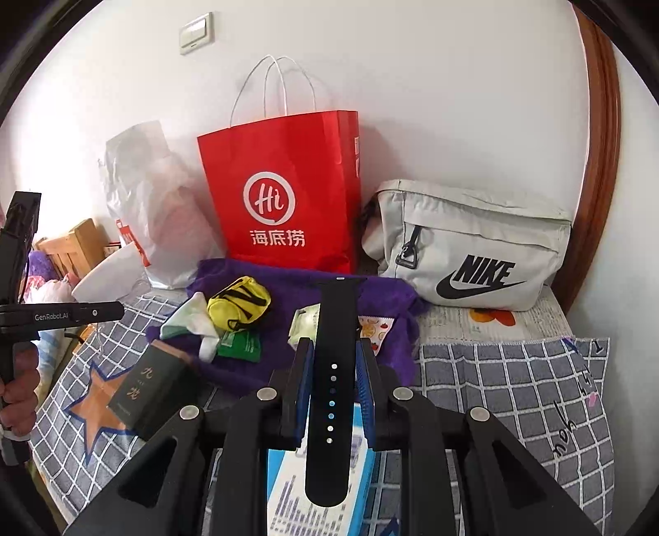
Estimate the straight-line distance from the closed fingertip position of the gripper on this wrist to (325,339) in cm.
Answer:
1.1

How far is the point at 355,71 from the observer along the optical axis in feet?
1.01

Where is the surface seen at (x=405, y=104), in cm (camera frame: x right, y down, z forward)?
(11.5, -28.7, 32.9)

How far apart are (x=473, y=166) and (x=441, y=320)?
27.2 cm

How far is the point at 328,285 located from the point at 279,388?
0.08 metres

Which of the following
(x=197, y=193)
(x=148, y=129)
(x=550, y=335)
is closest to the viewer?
(x=148, y=129)

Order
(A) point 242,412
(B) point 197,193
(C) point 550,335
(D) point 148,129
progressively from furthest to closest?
(B) point 197,193
(C) point 550,335
(D) point 148,129
(A) point 242,412

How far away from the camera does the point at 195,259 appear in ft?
1.34

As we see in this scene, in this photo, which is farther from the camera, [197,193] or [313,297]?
[197,193]

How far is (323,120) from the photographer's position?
26.9 cm

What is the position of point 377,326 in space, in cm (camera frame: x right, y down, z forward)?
(5.5, 5.9, 32.0)

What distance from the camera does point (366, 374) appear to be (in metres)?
0.09

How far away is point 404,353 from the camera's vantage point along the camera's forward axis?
27.1 cm

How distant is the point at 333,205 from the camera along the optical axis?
13.28 inches

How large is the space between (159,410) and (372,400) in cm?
25.4

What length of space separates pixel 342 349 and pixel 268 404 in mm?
54

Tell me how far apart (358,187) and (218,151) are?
0.749 ft

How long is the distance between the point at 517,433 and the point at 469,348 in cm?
13.8

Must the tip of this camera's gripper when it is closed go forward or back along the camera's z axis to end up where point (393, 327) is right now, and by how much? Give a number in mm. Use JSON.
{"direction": "forward", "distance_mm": 177}

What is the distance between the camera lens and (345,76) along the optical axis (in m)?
0.32

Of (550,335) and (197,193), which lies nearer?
(550,335)

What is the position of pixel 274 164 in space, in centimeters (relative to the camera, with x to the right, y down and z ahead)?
(-8.2, -15.8, 31.4)

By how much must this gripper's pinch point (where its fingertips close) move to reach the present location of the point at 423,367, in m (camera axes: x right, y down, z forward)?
(0.107, 0.071, 0.157)

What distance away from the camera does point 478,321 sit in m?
0.34

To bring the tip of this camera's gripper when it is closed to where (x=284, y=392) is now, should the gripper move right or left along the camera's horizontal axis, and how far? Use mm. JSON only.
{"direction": "left", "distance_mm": 18}

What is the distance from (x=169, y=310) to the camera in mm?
394
